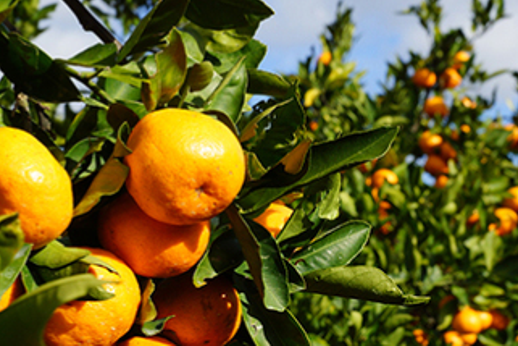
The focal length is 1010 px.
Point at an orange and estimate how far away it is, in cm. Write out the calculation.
Pixel: (183, 165)
Endpoints: (128, 141), (239, 189)
Size in pixels = √((239 - 128)² + (189 - 141)²) = 121 px
Actual size ≈ 6.4 cm
Distance = focal length · actual size / size in pixels = 1010 · 6.4 / 121 = 53.4 cm
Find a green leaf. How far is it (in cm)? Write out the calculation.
Pixel: (323, 164)
Endpoints: (239, 204), (396, 130)
Size in pixels = √((396 - 239)² + (204 - 130)²) = 174 px
Actual size ≈ 9.8 cm
Distance = focal length · actual size / size in pixels = 1010 · 9.8 / 174 = 56.9 cm
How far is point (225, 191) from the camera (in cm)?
53.9
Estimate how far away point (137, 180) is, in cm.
53.5
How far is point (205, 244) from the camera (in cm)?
56.6
